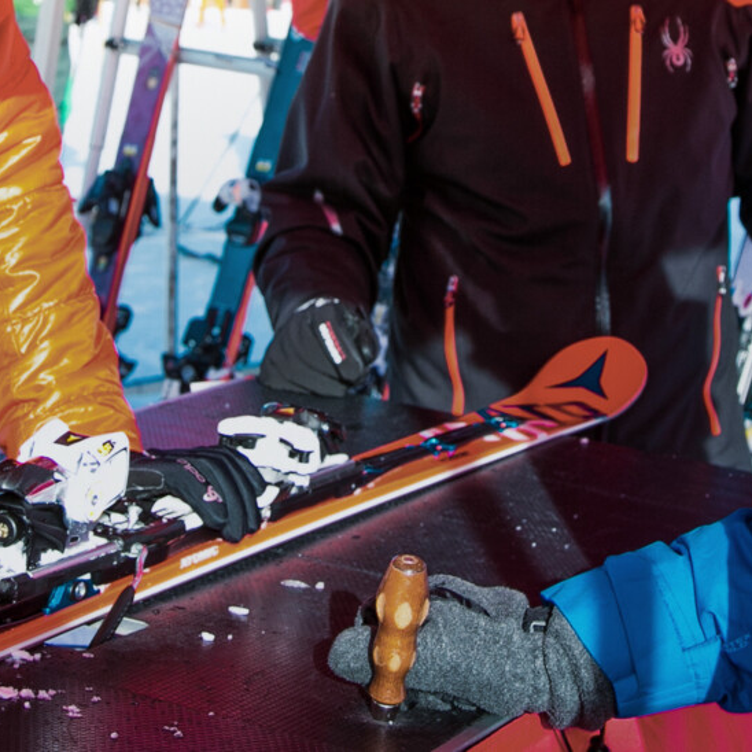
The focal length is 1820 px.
Input: Work out how far the black glove at (493, 658) is from the wooden handle tool at (398, 631).
Output: 0.10 metres
Input: what's the real distance the spot at (148, 519) to the spot at (180, 487)
Output: 0.06 metres
Input: What's the range from the camera to the black glove at (493, 658)?
Output: 1.46 metres
Input: Need depth of the wooden handle tool at (398, 631) from the camera.
Output: 1.40 metres
Input: Compared with the spot at (662, 627), is the spot at (148, 519) closer to the camera? Reply YES or NO.
Output: NO
Input: Report the depth value at the spot at (81, 389).
Output: 1.95 metres
Input: What's the length of the vector from the spot at (662, 627) to the spot at (81, 389)?
Output: 0.75 metres
Input: What distance is the spot at (180, 487) from the camera at?
Output: 1.78 metres
